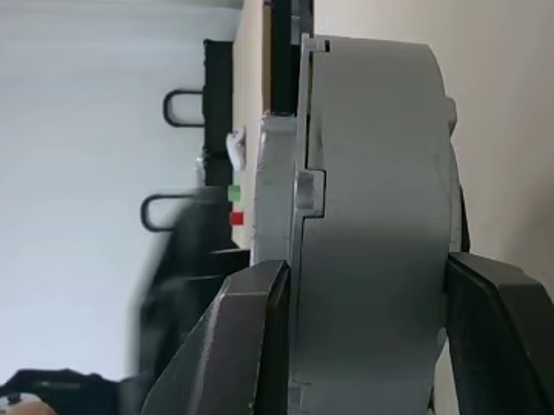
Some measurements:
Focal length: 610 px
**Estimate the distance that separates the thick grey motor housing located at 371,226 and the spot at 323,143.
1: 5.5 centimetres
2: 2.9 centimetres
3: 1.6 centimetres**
3

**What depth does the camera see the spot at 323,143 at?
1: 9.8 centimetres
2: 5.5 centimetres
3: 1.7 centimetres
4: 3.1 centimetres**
1

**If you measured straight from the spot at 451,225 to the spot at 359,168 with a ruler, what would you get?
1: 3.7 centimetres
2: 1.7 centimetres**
2

